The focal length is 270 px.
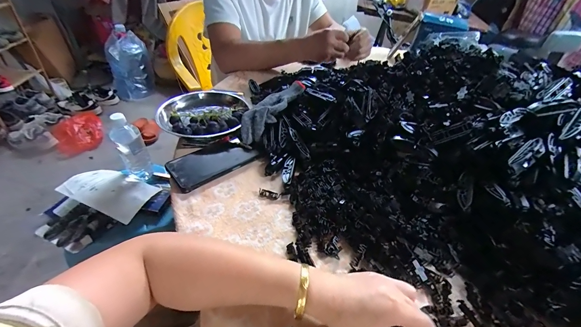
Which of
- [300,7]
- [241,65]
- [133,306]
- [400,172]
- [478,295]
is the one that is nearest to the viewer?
[133,306]

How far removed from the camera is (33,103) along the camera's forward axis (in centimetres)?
188.4

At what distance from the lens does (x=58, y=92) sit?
2219 mm

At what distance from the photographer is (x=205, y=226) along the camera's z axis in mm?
381

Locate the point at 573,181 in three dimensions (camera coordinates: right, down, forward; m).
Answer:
(0.367, 0.023, 0.350)

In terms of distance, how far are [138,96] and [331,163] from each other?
94.85 inches

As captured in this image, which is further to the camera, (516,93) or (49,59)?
(49,59)

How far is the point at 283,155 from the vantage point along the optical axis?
1.603ft

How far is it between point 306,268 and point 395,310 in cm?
9.5

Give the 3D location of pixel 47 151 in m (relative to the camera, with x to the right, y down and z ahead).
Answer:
(-1.545, -0.077, 1.714)

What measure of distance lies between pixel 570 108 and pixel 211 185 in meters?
0.569

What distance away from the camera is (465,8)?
213.9 centimetres

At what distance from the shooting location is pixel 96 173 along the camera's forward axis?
29.43 inches

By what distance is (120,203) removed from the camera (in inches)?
27.15

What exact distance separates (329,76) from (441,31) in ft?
1.779

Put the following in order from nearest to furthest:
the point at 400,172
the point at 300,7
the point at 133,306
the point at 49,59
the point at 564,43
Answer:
the point at 133,306 < the point at 400,172 < the point at 300,7 < the point at 564,43 < the point at 49,59

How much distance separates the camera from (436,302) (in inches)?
13.13

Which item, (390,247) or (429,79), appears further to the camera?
(429,79)

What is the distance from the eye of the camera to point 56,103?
2.057 metres

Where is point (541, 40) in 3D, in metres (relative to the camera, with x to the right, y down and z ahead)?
(1.838, -0.899, 1.973)

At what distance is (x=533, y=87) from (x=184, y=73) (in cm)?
133.8
